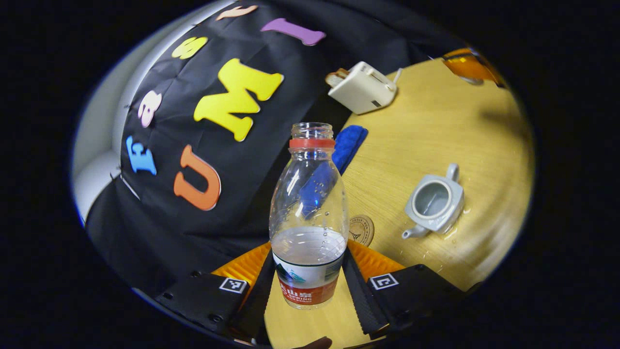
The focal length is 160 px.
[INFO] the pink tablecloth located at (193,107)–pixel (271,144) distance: not in this picture
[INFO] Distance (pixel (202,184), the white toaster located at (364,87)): 722 millimetres
